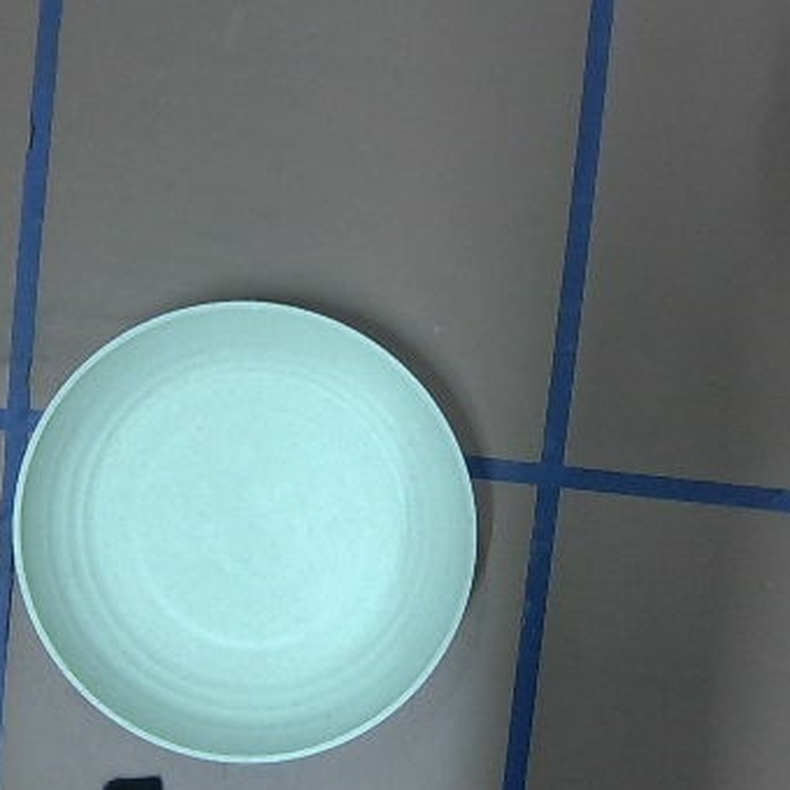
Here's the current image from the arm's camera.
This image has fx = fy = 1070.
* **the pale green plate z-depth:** 48.6 centimeters.
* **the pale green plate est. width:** 20.1 centimeters.
